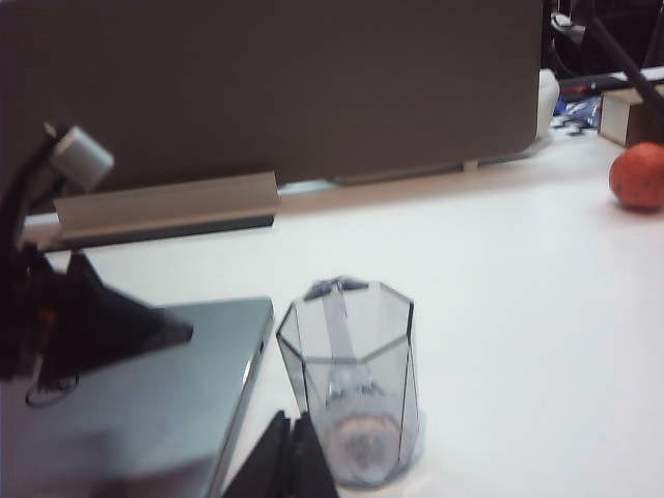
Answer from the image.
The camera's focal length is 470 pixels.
In the approach direction, what's the distance between the fingertips and the cup located at (353, 384)? In m, please. Roughly is fine. -> ~0.12 m
Left or right: where is the cup located at (353, 384) relative to the jaws? -> right
